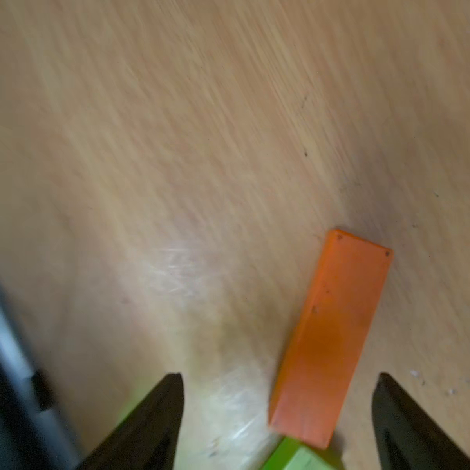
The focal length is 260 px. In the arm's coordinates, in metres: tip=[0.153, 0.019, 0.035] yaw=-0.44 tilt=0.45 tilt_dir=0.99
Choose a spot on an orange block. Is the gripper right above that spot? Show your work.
Orange block: pixel (324, 351)
Spot straight below the gripper: (267, 348)
Error right in the picture ≈ 0.024 m
Error up in the picture ≈ 0.003 m
Picture right, in the arm's axes = (cos(yaw), sin(yaw)) = (cos(-0.44), sin(-0.44)) = (0.905, -0.426)
Picture up, in the arm's axes = (-sin(yaw), cos(yaw)) = (0.426, 0.905)
Move = error right × picture right + error up × picture up = 0.024 × (0.905, -0.426) + 0.003 × (0.426, 0.905) = (0.023, -0.008) m
Target = tip + move = (0.153, 0.019) + (0.023, -0.008) = (0.176, 0.011) m
Distance to move = √(0.023² + (-0.008)²) = 0.024 m
Lined up (within 0.02 m)? 0.024 ≥ 0.02, so no
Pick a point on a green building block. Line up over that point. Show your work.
Green building block: pixel (292, 456)
Spot straight below the gripper: (267, 348)
Error right in the picture ≈ 0.011 m
Error up in the picture ≈ -0.041 m
Picture right, in the arm's axes = (cos(yaw), sin(yaw)) = (cos(-0.44), sin(-0.44)) = (0.905, -0.426)
Picture up, in the arm's axes = (-sin(yaw), cos(yaw)) = (0.426, 0.905)
Move = error right × picture right + error up × picture up = 0.011 × (0.905, -0.426) + (-0.041) × (0.426, 0.905) = (-0.008, -0.042) m
Target = tip + move = (0.153, 0.019) + (-0.008, -0.042) = (0.145, -0.023) m
Distance to move = √((-0.008)² + (-0.042)²) = 0.043 m
Lined up to begin with (within 0.02 m)? 0.043 ≥ 0.02, so no
